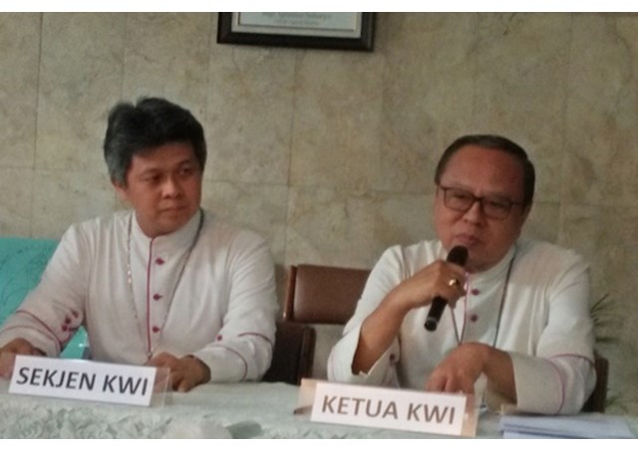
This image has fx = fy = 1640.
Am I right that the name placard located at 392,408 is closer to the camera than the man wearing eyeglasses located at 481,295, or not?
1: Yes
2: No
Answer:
1
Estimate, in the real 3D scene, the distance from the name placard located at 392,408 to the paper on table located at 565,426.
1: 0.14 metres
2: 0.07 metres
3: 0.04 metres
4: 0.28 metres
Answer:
4
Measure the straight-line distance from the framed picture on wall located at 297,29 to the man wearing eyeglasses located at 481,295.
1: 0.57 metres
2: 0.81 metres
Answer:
2
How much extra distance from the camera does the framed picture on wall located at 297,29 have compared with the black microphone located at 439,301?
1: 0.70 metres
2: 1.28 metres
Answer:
1
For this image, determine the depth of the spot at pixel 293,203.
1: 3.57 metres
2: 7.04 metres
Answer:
1
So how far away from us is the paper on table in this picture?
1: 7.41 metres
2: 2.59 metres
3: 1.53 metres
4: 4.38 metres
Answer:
2
